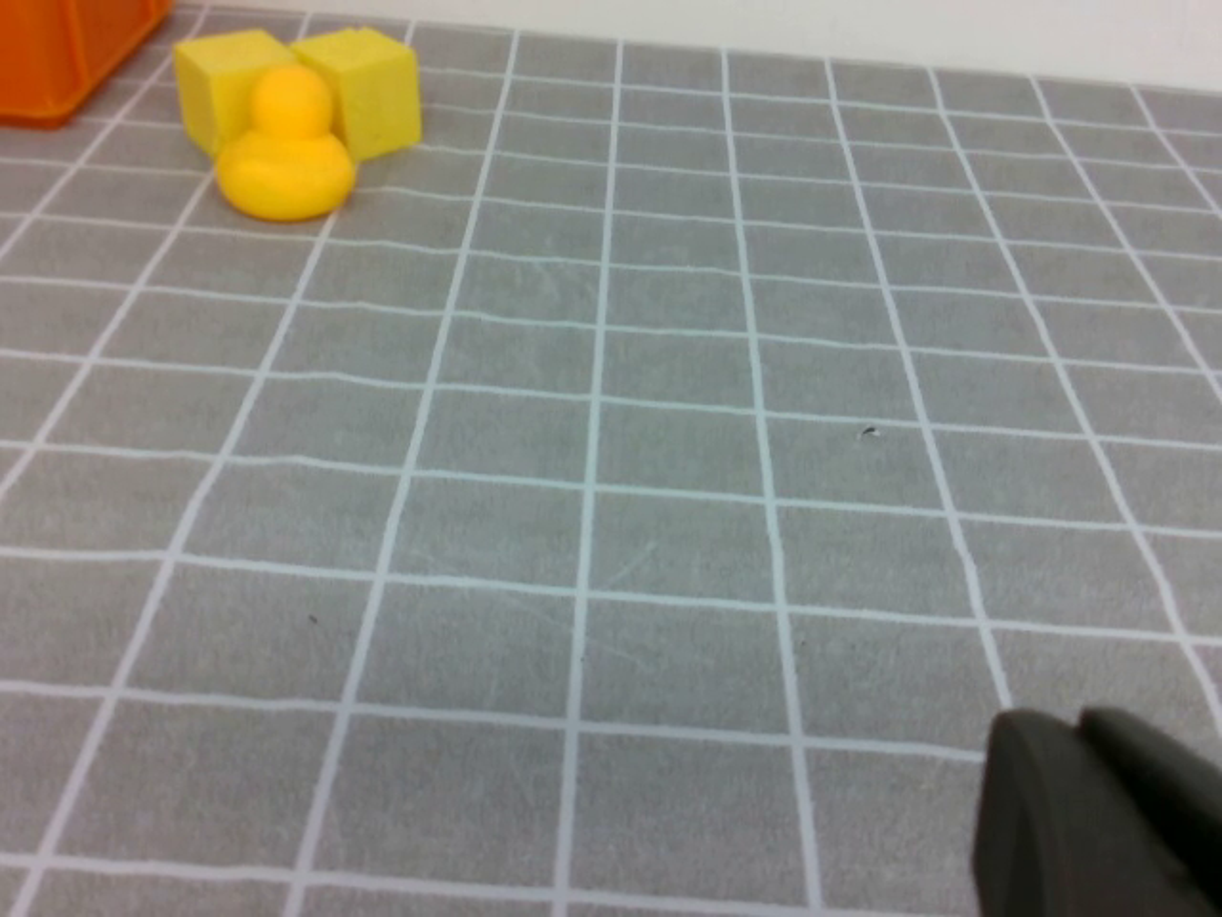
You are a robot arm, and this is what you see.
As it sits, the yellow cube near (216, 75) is 0.039 m tall.
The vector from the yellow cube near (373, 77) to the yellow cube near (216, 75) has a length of 0.057 m.
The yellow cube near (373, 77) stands 0.038 m high.
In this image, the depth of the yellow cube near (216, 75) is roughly 0.420 m.
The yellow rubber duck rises 0.041 m from the work surface.
